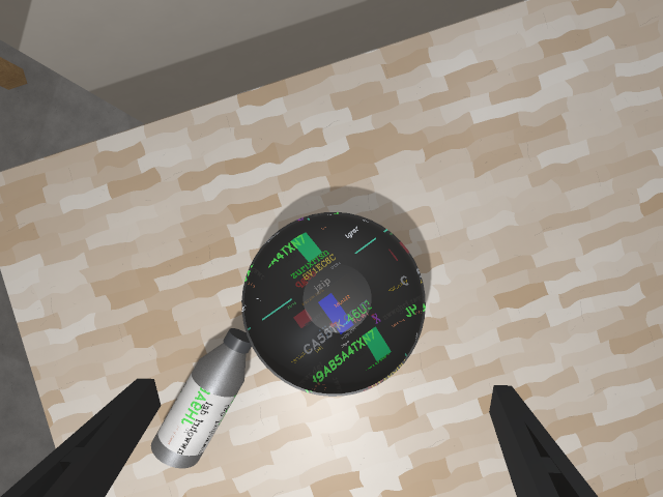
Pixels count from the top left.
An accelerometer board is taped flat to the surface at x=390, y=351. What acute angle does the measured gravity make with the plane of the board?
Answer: 43 deg.
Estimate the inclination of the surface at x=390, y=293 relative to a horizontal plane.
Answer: 33 deg.
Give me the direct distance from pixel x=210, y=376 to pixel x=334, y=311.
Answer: 5.7 in.
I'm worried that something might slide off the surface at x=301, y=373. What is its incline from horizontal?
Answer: 52 deg.
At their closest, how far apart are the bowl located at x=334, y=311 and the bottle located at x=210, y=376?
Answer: 0.5 in.
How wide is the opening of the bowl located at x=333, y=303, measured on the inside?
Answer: 7.2 in.
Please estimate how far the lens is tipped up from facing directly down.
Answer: 5 deg.
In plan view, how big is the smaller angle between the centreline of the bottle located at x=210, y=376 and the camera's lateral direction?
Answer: 60 deg.
